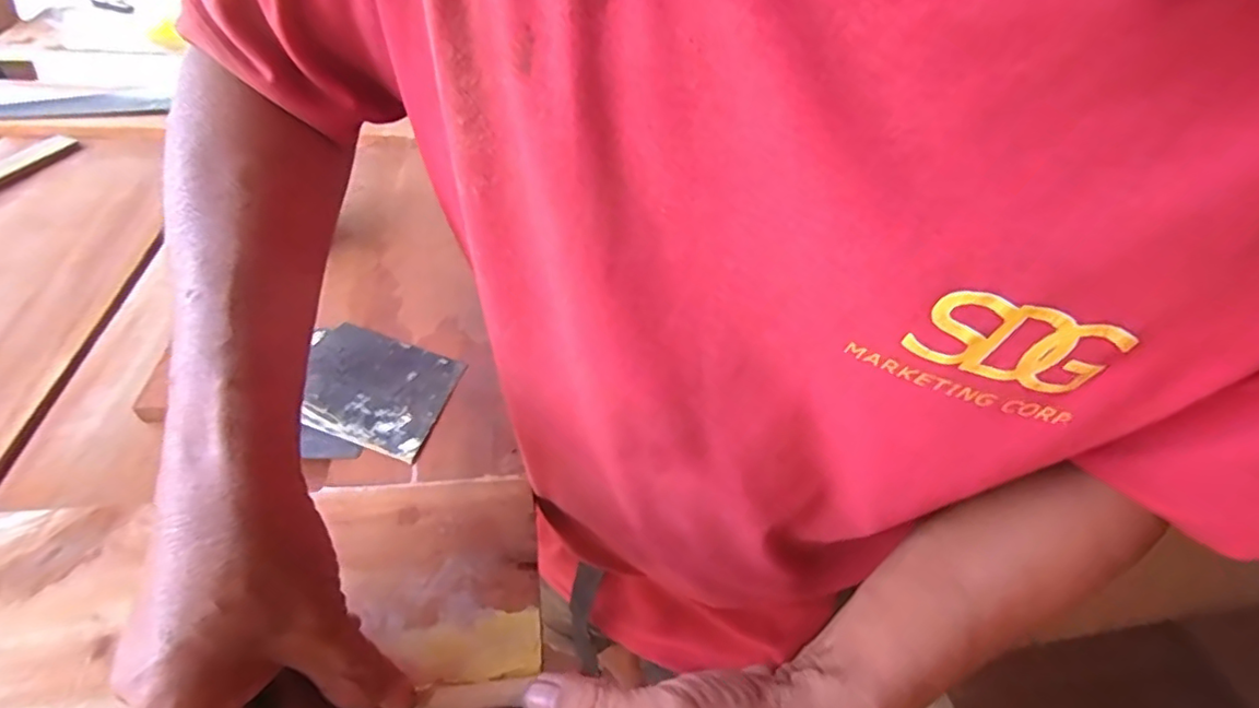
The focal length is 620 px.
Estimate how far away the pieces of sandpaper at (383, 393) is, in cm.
42.4
